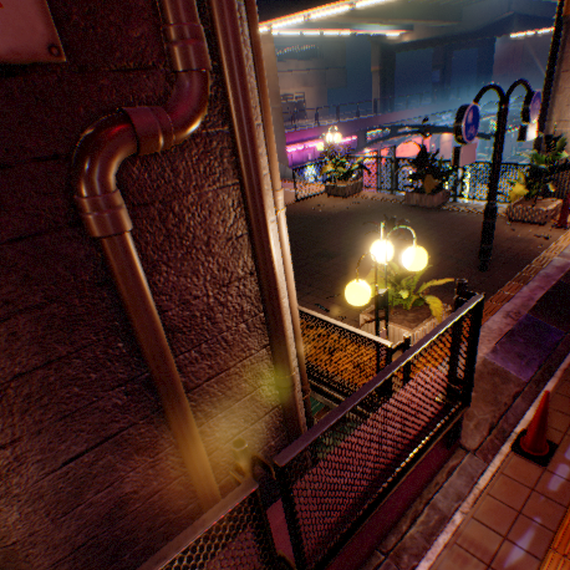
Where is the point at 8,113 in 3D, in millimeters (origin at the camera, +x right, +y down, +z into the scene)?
(-1448, -883, 2378)

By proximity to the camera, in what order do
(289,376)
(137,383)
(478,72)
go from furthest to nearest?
(478,72)
(289,376)
(137,383)

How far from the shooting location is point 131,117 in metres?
2.47

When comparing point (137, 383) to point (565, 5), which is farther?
point (565, 5)

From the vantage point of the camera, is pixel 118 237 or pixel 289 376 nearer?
pixel 118 237

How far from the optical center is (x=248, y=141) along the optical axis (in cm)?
298

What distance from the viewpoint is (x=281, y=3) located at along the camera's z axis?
17.8m

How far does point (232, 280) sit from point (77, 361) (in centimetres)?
132

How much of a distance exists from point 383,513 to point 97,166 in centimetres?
348

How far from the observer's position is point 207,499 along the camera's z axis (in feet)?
11.5

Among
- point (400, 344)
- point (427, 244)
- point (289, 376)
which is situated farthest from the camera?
point (427, 244)

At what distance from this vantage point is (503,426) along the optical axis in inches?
178

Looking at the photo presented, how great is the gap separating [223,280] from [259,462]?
179 centimetres

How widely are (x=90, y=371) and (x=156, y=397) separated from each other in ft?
1.95

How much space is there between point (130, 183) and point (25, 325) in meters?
1.11

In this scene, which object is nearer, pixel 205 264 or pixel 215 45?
pixel 215 45

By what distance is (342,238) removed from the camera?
11.1 metres

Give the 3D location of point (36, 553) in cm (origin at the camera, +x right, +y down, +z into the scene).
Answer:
(-185, 203, 298)

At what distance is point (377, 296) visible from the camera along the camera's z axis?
4.48 meters

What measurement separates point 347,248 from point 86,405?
27.0ft

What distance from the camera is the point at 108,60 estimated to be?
8.63 ft

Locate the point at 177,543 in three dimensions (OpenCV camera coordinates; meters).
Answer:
(-0.44, 1.07, 1.58)

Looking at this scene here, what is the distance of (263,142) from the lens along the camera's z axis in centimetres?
356
